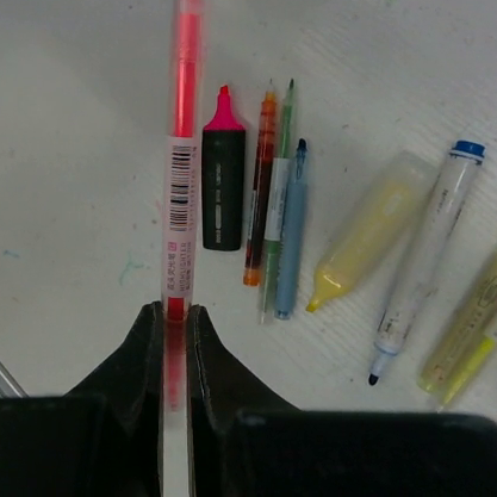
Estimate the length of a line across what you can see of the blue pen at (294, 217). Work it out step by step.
Physical span ≈ 10.5 cm
Endpoints: (283, 319), (303, 139)
Span in pixels = √((303 − 283)² + (319 − 139)²) = 181 px
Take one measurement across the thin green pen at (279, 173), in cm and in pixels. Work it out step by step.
Physical span ≈ 14.4 cm
Endpoints: (263, 321), (290, 82)
Span in pixels = √((290 − 263)² + (321 − 82)²) = 241 px
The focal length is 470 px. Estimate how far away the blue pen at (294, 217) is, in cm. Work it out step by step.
Depth = focal length × physical span ÷ span in pixels = 470 × 10.5 ÷ 181 = 27.3 cm
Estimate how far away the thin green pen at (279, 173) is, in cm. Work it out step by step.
Depth = focal length × physical span ÷ span in pixels = 470 × 14.4 ÷ 241 = 28.1 cm
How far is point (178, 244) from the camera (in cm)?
12.9
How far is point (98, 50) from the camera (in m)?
0.324
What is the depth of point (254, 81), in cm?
28.0
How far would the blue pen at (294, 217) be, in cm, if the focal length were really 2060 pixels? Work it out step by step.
Depth = focal length × physical span ÷ span in pixels = 2060 × 10.5 ÷ 181 = 119.5 cm
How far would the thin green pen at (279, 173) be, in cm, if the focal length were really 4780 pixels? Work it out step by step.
Depth = focal length × physical span ÷ span in pixels = 4780 × 14.4 ÷ 241 = 285.6 cm
